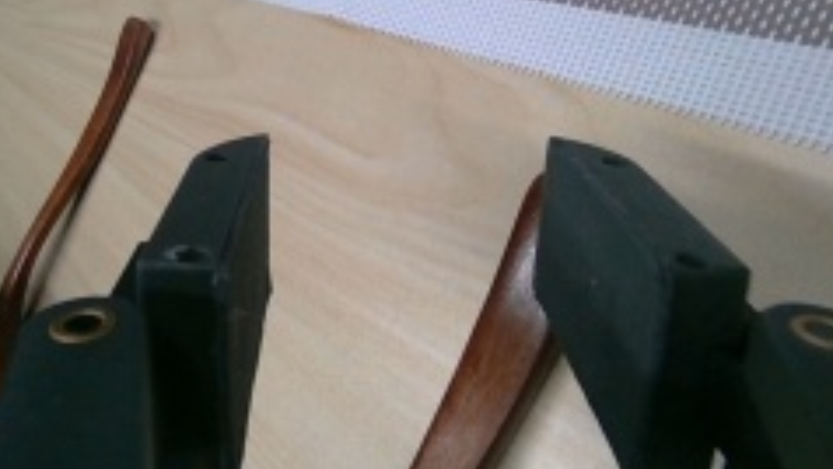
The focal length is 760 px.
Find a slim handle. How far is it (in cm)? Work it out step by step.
Position in the image: (491, 376)
Opposite edges: (455, 368), (526, 399)
Span in the image = √((526 − 455)² + (399 − 368)²) = 77 px
Physical span ≈ 1.3 cm
Distance from the camera = focal length × physical span / span in the image = 760 × 1.3 / 77 = 12.8 cm
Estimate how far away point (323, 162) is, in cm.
18.8
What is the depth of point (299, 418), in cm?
16.8
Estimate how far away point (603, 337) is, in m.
0.081
